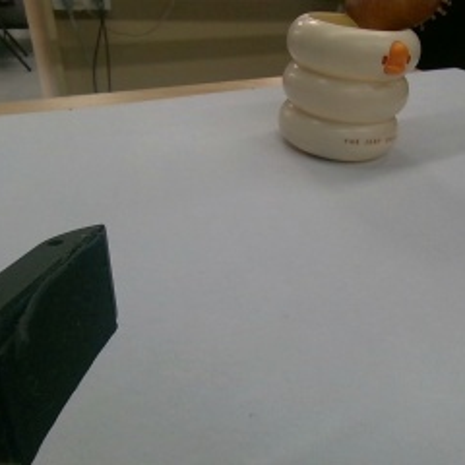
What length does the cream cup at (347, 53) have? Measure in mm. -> My estimate is 99 mm.
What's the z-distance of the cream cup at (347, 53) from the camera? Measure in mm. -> Around 295 mm.
